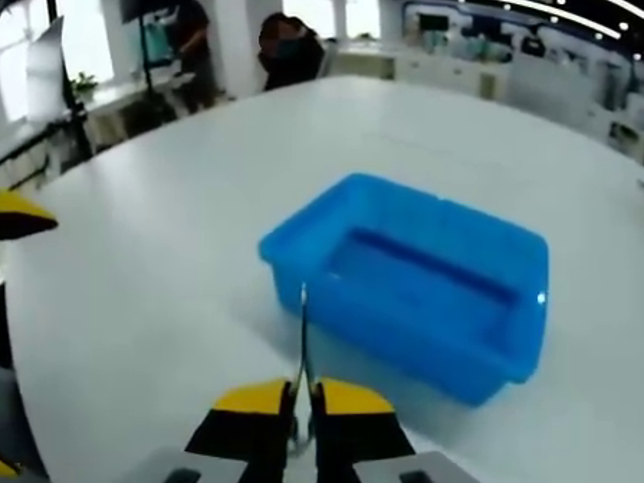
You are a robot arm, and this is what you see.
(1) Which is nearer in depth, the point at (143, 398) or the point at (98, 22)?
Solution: the point at (143, 398)
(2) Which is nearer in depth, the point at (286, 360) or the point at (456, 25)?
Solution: the point at (286, 360)
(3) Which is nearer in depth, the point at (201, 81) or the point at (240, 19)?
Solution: the point at (201, 81)
